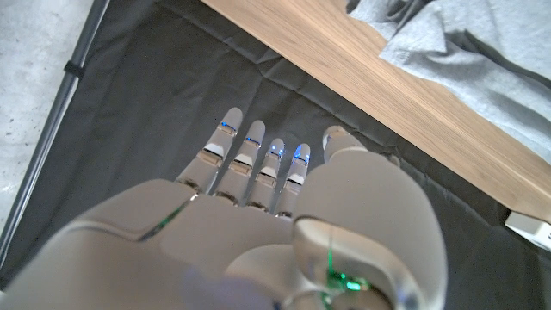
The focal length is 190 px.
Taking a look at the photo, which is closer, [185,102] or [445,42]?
[445,42]

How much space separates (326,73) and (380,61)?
13.5cm

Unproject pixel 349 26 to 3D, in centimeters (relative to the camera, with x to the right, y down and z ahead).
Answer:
(10.8, -17.1, 26.5)

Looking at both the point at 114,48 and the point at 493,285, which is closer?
the point at 114,48

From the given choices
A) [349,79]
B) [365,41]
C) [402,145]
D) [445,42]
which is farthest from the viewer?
[402,145]

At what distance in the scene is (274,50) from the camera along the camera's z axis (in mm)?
457

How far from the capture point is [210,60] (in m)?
0.45

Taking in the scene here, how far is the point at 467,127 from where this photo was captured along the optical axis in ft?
1.07

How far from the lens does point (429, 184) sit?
0.54 meters

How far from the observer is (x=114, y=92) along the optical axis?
0.44 m

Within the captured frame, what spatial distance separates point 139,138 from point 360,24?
1.620ft

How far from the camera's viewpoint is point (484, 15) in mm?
153

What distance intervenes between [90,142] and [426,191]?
87.6cm

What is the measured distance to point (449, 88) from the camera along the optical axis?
18.4 centimetres

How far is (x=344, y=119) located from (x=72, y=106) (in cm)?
64.9

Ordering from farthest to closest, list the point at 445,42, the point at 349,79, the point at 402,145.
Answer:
the point at 402,145 → the point at 349,79 → the point at 445,42

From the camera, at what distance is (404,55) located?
0.622 ft

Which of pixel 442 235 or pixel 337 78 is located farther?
pixel 442 235

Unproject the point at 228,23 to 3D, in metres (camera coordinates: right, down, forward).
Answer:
(-0.102, -0.294, 0.447)

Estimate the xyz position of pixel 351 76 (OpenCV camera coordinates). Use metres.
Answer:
(0.156, -0.151, 0.372)

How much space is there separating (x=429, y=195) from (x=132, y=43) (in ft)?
2.76

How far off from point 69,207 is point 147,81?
34.3cm

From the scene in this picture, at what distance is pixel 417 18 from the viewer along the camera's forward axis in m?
0.17
